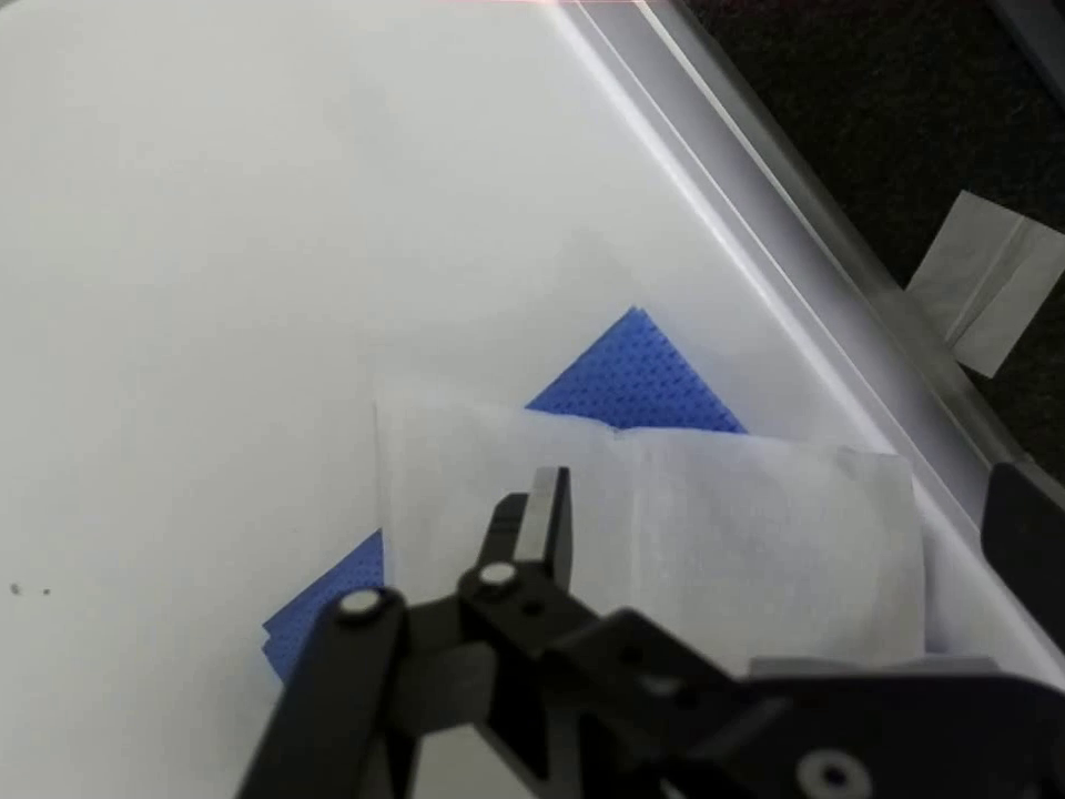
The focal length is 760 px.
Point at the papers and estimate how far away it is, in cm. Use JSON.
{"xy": [744, 533], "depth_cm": 19.2}
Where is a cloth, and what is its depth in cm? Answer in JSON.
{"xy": [635, 377], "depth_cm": 19.3}
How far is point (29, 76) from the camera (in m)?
0.245
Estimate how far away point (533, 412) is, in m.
0.207
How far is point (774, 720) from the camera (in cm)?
7.9
